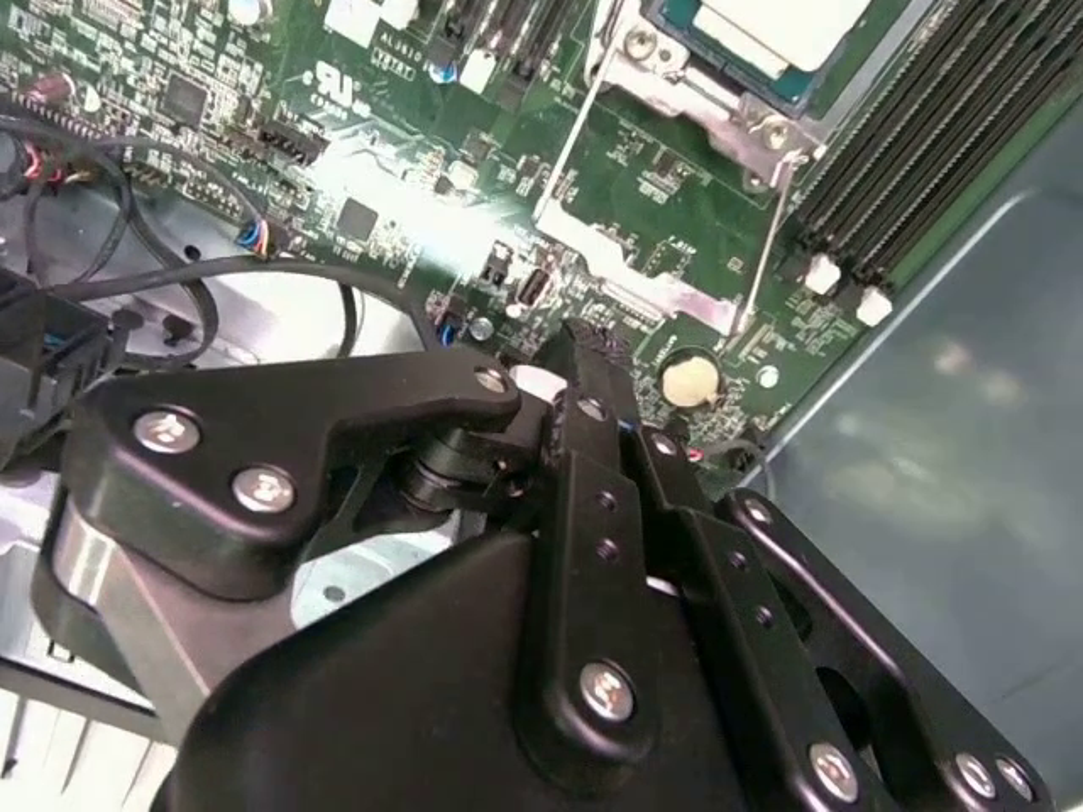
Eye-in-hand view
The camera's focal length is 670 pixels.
How wide is the chip at (186, 100) where the fingers would close on it? Give it in m. Number only.
0.012

From where this photo was taken, how far away is the chip at (186, 100)? Give it in m. Number only.
0.196

